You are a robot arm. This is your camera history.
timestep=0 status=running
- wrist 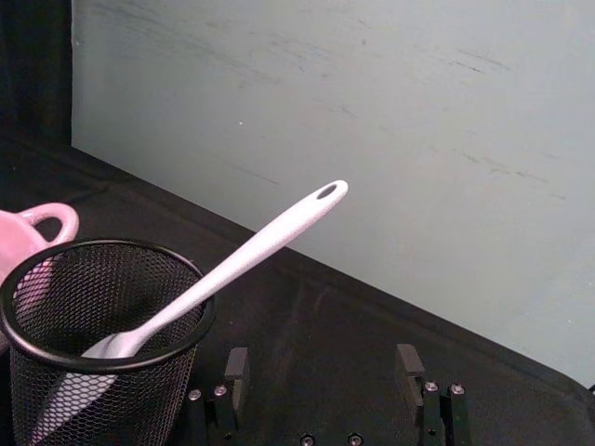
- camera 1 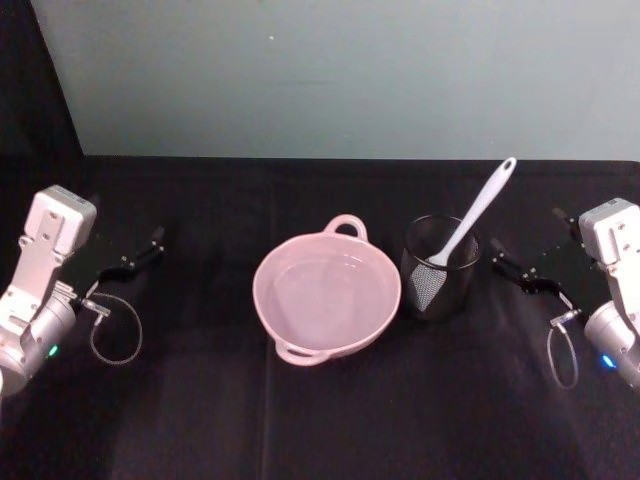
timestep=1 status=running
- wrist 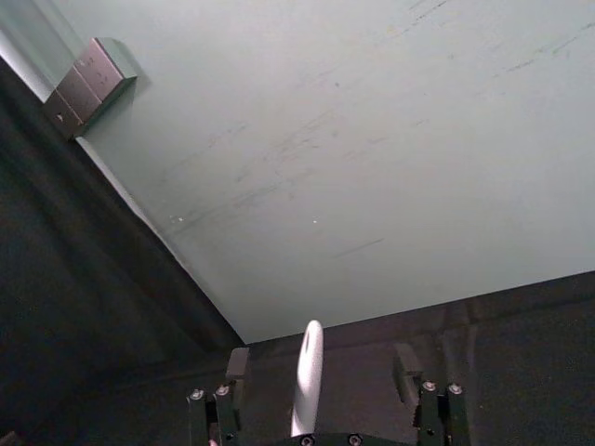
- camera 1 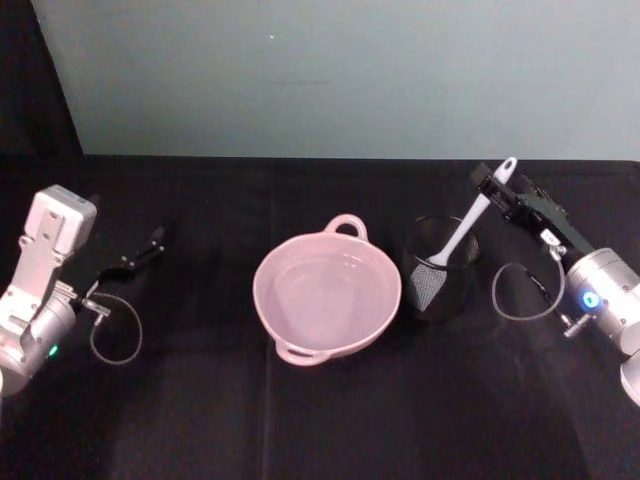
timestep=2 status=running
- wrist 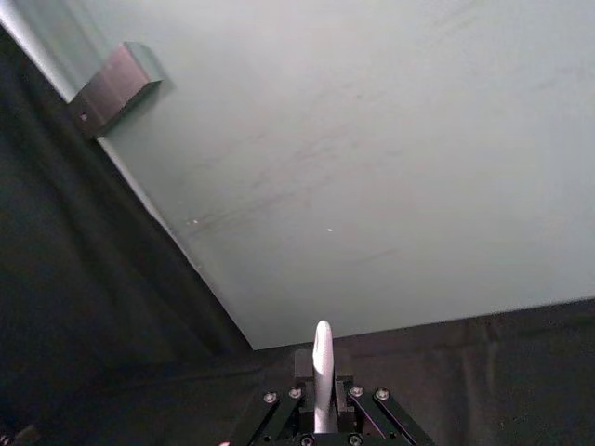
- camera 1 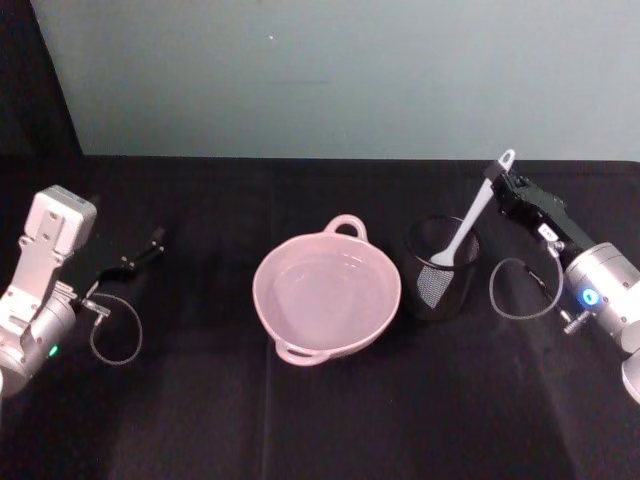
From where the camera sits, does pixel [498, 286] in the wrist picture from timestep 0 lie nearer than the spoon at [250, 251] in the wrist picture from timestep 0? No
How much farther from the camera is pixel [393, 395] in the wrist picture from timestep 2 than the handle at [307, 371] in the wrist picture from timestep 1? 7.3 inches
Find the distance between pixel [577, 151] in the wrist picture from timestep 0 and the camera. 22.7 inches
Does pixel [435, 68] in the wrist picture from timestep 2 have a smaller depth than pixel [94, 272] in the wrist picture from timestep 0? No
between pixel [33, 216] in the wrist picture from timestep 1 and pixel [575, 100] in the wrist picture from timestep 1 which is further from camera Pixel [33, 216] in the wrist picture from timestep 1
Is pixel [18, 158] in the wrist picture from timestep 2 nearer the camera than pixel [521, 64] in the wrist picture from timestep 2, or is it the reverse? Pixel [521, 64] in the wrist picture from timestep 2
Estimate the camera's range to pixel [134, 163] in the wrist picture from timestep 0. 33.4 inches
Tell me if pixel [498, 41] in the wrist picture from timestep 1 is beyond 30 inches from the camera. No
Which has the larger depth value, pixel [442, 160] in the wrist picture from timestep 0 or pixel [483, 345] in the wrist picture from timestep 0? Pixel [442, 160] in the wrist picture from timestep 0
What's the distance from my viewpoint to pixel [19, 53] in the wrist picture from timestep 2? 32.1 inches
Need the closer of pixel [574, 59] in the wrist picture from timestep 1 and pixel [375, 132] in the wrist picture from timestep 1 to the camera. Pixel [574, 59] in the wrist picture from timestep 1
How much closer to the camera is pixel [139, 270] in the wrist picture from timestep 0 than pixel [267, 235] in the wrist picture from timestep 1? 24.3 inches
